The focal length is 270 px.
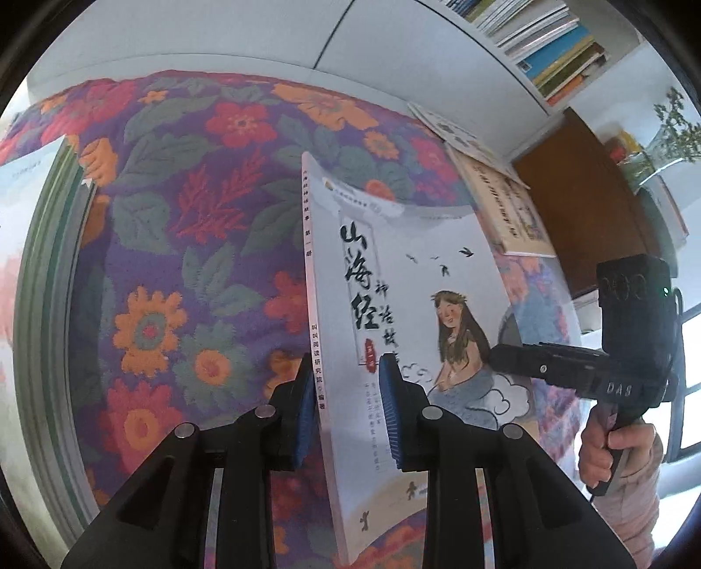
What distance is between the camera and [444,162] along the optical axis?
294 millimetres

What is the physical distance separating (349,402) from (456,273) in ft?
0.422

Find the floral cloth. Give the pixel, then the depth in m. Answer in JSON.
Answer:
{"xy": [184, 245], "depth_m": 0.125}

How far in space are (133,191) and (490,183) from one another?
408mm

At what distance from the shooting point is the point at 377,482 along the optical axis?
0.354 feet

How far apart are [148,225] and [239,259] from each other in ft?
0.196

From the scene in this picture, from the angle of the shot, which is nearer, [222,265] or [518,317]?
[222,265]

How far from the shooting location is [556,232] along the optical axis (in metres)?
0.446

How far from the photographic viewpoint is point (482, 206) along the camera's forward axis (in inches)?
11.26

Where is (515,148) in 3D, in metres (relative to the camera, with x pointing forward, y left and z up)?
(0.491, -0.407, 0.348)

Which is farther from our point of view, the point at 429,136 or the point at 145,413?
the point at 429,136

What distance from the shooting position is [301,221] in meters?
0.165

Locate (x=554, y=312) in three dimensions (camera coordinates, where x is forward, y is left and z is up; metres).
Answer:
(0.311, -0.304, -0.030)

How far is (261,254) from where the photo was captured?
14.5 centimetres

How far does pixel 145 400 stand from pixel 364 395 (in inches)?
4.19

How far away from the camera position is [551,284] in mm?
338

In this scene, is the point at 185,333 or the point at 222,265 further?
the point at 222,265

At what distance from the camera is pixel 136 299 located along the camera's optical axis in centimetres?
10.4
